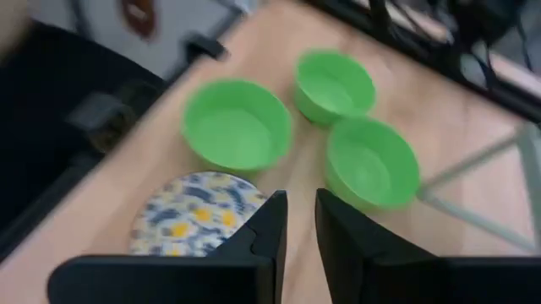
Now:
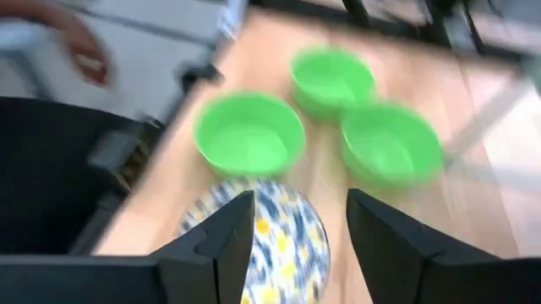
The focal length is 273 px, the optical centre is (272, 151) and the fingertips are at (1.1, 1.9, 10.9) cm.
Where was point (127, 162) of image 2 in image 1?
[106, 126]
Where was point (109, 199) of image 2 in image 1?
[84, 159]
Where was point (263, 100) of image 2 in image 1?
[260, 89]
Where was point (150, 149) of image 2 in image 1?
[135, 116]
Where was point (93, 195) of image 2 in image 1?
[70, 151]
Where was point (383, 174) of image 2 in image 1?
[357, 190]
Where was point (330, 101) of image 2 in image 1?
[325, 106]
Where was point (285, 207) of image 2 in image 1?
[253, 207]
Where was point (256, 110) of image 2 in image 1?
[251, 98]
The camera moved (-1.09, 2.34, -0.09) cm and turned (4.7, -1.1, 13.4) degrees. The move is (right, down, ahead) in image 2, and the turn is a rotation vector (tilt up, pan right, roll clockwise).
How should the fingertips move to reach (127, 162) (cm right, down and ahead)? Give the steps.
Match in image 1: (106, 126)
Lens distortion: small
Without the rotation = (106, 126) rotated by (-4.7, 1.1, -13.4) degrees = (114, 187)
Parallax in y = 187 - 162 = 25 px
Pixels from centre = 187 - 151 = 36 px
Depth = (focal length * move down - pixels from centre * move ahead) / parallax = (273 * 2.34 - 36 * (-0.09)) / 25 = (638.82 - (-3.24)) / 25 = 642.06 / 25 = 25.7 cm
Right of the camera ≈ -13.8 cm
Down from the camera ≈ 1.0 cm
Offset = (right, down, depth) - fingertips = (-13.8, 1.0, 25.7) - (1.1, 1.9, 10.9) = (-14.9, -0.9, 14.8) cm
Would closing now pinch that exact spot? no
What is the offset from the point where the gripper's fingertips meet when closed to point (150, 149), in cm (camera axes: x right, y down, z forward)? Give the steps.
Match in image 1: (135, 116)
Lens distortion: small
Without the rotation = (135, 116) rotated by (-4.7, 1.1, -13.4) degrees = (140, 170)
Parallax in y = 170 - 149 = 21 px
Pixels from centre = 170 - 151 = 19 px
Depth = (focal length * move down - pixels from centre * move ahead) / parallax = (273 * 2.34 - 19 * (-0.09)) / 21 = (638.82 - (-1.71)) / 21 = 640.53 / 21 = 30.5 cm
Right of the camera ≈ -13.8 cm
Down from the camera ≈ -0.2 cm
Offset = (right, down, depth) - fingertips = (-13.8, -0.2, 30.5) - (1.1, 1.9, 10.9) = (-14.9, -2.1, 19.6) cm
Would closing now pinch that exact spot? no
